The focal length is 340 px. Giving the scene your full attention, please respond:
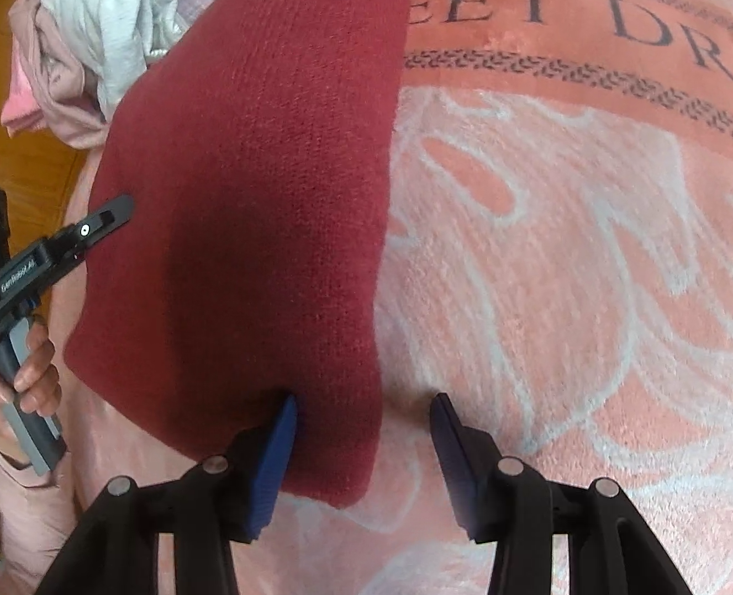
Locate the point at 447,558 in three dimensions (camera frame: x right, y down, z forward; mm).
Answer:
(32, 101, 101)

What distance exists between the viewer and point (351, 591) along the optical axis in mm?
116

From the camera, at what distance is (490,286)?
0.363ft

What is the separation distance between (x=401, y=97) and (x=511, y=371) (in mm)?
125

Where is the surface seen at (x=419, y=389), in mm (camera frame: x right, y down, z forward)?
(19, 33, 119)

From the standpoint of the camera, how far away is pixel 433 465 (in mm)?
112

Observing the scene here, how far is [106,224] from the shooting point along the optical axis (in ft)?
0.532

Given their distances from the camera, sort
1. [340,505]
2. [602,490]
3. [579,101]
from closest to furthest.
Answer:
1. [602,490]
2. [579,101]
3. [340,505]

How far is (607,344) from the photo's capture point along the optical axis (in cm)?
8.8

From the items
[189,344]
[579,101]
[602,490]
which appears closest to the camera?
[602,490]

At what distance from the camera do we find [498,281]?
109 mm

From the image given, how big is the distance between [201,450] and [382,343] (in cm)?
11.7

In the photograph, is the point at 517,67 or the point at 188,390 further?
the point at 188,390

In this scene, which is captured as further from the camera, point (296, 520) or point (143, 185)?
point (143, 185)

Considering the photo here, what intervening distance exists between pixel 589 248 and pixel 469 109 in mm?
73

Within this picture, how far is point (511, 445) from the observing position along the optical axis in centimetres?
10.0

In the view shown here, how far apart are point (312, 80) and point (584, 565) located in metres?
0.183

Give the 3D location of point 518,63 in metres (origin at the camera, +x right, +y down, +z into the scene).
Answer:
(0.065, -0.103, 0.110)

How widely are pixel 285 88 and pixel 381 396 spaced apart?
13.4 centimetres

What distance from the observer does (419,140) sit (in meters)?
0.129

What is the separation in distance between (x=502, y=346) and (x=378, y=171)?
0.081 metres

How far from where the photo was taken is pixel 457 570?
9.7cm
